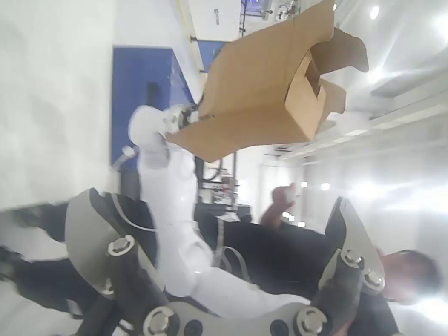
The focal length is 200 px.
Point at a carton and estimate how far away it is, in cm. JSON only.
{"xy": [265, 93], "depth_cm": 17.1}
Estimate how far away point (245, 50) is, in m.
0.192
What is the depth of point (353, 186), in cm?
646.0
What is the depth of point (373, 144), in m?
6.237
